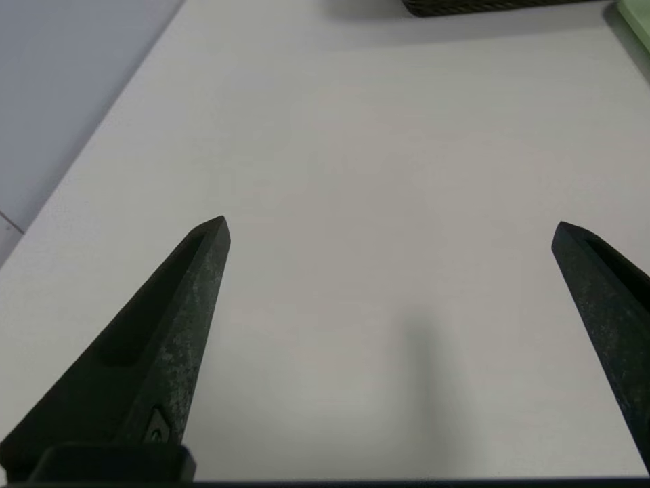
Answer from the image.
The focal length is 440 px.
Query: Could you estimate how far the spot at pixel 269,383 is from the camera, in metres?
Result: 0.196 metres
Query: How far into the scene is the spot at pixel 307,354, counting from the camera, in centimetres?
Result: 20.2 centimetres
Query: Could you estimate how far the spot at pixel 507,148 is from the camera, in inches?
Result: 10.4 inches
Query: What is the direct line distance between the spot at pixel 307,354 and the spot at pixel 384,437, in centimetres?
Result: 5.1 centimetres
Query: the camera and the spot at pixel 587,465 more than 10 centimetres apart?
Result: Yes
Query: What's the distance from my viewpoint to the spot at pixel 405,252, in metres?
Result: 0.228 metres
